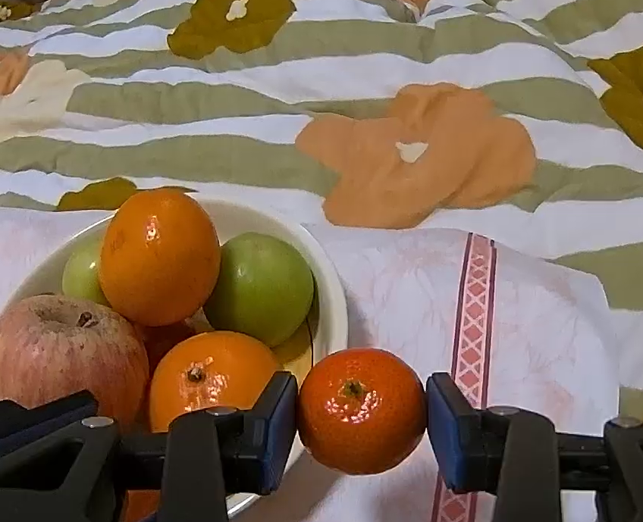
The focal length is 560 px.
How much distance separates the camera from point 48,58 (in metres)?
0.966

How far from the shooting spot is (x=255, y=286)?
0.243 metres

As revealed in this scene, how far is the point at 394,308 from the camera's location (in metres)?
0.276

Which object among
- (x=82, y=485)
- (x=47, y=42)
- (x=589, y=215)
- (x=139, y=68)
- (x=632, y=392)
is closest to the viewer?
(x=82, y=485)

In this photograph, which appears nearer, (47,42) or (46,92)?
(46,92)

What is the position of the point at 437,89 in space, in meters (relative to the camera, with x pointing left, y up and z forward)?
(-0.145, 0.218, 0.683)

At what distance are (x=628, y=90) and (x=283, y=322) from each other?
62.4cm

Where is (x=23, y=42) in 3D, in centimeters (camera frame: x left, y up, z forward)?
(67.8, 48.8, 108.3)

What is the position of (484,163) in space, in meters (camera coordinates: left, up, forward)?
(-0.175, 0.105, 0.585)

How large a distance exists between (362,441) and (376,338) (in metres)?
0.146

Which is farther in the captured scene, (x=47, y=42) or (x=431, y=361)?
(x=47, y=42)

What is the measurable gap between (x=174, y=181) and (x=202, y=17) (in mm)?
407

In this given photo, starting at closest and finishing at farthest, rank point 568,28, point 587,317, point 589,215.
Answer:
point 587,317 < point 589,215 < point 568,28

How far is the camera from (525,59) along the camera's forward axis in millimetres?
657

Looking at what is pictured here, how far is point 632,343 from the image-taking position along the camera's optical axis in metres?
0.418

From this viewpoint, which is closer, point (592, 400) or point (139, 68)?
point (592, 400)

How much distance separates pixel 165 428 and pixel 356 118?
556 mm

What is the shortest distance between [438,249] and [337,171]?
0.336 meters

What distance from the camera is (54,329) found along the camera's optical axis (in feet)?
0.634

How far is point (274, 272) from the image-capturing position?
0.244 m

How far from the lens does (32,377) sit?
181mm

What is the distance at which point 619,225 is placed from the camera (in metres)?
0.487

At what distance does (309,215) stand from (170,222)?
14.99 inches
